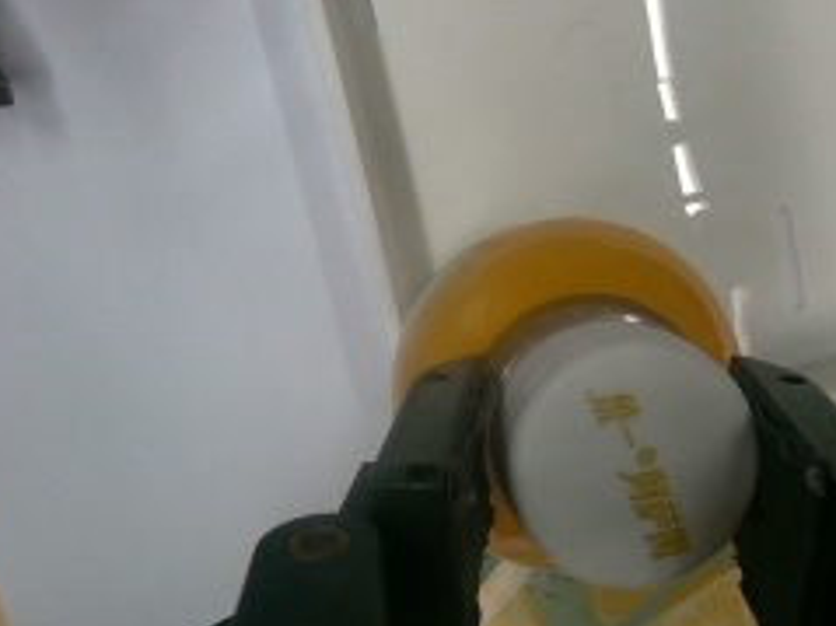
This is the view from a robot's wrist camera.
Can you tell whether the white cap is broader than 1 cm? Write 1 for yes and 0 for no.
Answer:
1
What's the camera depth reading for the white cap?
Answer:
8.9 cm
How far does the white plastic tray at pixel (792, 117) sit from the white cap at pixel (627, 421)?
Answer:
20.1 cm
